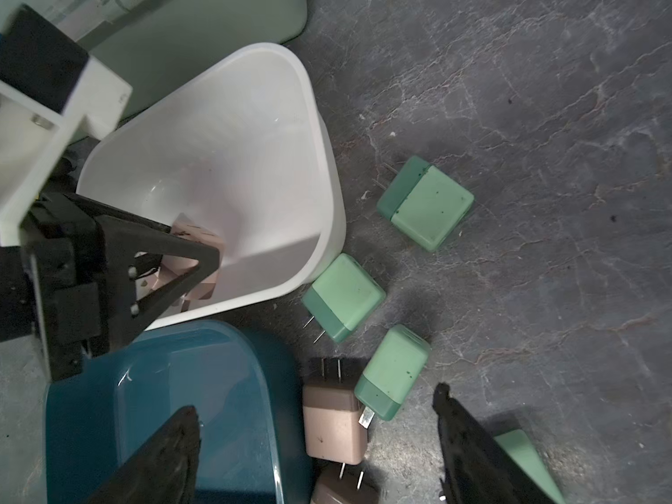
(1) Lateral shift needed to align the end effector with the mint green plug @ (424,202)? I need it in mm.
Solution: 67 mm to the right, more or less.
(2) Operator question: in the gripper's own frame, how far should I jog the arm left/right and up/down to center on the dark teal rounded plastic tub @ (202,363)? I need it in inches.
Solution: It's 4.3 in to the left and 4.7 in down in the gripper's frame.
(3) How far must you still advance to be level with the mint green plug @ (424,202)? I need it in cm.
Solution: 12.2 cm in the pointing direction.
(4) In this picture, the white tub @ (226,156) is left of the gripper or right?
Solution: Pretty sure it's left.
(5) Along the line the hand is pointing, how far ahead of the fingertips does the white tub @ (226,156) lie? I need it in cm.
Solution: Roughly 24.1 cm.
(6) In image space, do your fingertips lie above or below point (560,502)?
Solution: In the 2D image, the fingertips are above point (560,502).
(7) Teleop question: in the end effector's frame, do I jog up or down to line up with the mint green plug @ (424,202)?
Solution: In the gripper frame, pointing straight at the mint green plug @ (424,202) requires the gripper to move up.
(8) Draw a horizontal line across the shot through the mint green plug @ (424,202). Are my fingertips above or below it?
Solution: In the shot, the fingertips are below the mint green plug @ (424,202).
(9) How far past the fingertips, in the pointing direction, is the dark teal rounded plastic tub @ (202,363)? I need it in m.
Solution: Approx. 0.149 m.
